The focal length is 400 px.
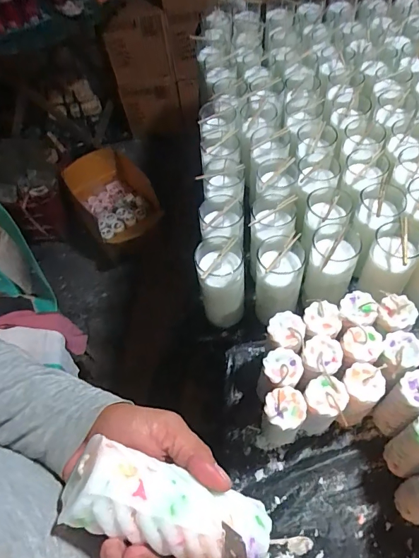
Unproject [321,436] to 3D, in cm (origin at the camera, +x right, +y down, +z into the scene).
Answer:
(17.1, 23.9, 60.4)

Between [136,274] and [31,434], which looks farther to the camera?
[136,274]

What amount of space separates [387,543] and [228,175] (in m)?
0.600

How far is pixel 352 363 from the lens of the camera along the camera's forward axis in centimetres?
52.9

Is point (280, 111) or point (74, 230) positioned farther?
point (74, 230)

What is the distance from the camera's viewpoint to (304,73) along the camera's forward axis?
0.882 m

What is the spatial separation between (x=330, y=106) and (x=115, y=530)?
2.614 ft

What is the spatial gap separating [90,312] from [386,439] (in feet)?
4.026

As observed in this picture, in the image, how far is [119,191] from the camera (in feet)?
5.679

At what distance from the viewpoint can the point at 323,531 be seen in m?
0.533

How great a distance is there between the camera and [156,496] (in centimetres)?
26.2

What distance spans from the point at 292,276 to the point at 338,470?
0.288 m

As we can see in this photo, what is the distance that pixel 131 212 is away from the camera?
1.585 m

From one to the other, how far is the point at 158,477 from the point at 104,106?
199.4 centimetres

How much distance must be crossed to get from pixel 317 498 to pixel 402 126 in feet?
2.188

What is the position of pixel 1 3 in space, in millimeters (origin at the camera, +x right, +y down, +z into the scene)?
(-703, -939, 1390)

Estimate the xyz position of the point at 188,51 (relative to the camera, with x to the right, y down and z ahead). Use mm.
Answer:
(-92, -1018, 1797)

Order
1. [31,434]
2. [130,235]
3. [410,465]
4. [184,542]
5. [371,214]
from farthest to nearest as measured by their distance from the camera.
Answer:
1. [130,235]
2. [371,214]
3. [410,465]
4. [31,434]
5. [184,542]

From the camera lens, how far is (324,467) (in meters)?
0.575

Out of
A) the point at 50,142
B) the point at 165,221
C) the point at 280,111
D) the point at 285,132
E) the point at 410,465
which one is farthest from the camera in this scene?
the point at 165,221

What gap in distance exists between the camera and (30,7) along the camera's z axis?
149.3cm

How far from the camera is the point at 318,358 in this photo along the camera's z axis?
1.743 feet

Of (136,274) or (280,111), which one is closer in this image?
(280,111)
